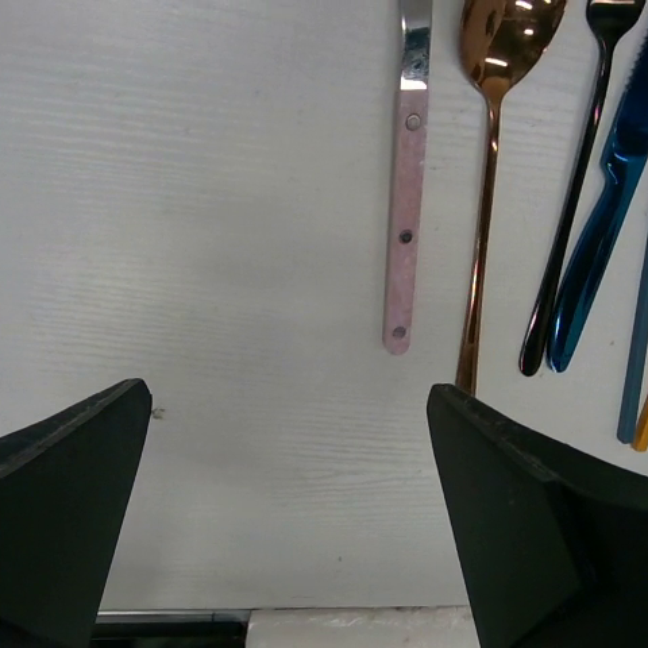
**Question:** Counting the copper spoon @ (508,47) and the pink-handled fork @ (404,203), how many lie further left in the image than the pink-handled fork @ (404,203): one or none?
**Answer:** none

**Question:** Pulling a string tight with the pink-handled fork @ (404,203) as the anchor and the copper spoon @ (508,47) as the far end, which way does it stretch in the image, left or right?
**Answer:** right

**Question:** Which of the pink-handled fork @ (404,203) or the copper spoon @ (508,47) would a wiper moving downward from the image's top border reach sooner?
**Answer:** the copper spoon

**Question:** If the image is read out row by row starting from the top, is the copper spoon @ (508,47) reached after the pink-handled fork @ (404,203)?
**Answer:** no

